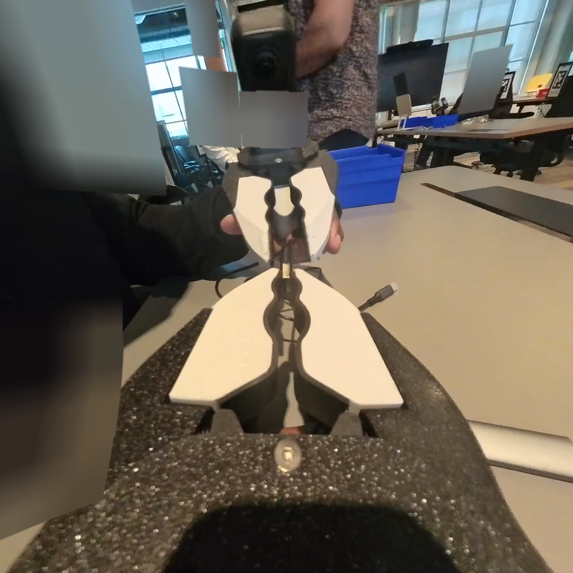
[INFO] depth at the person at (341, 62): 558mm
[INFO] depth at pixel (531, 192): 478mm
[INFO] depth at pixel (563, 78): 2589mm
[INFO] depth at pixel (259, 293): 102mm
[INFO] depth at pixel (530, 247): 318mm
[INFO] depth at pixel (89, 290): 270mm
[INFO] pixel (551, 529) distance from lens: 116mm
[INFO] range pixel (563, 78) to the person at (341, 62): 3905mm
